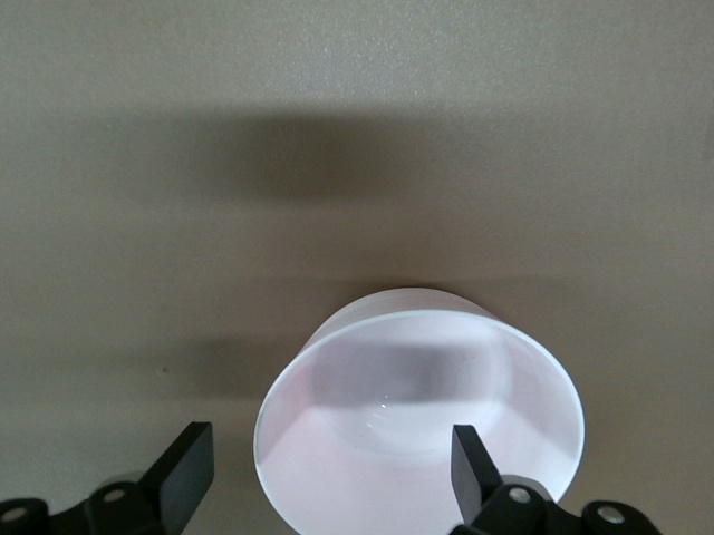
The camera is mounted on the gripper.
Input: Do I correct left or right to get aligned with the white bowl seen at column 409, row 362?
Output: Right, that's it.
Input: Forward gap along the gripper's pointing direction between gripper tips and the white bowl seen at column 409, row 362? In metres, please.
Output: Looks like 0.034 metres.
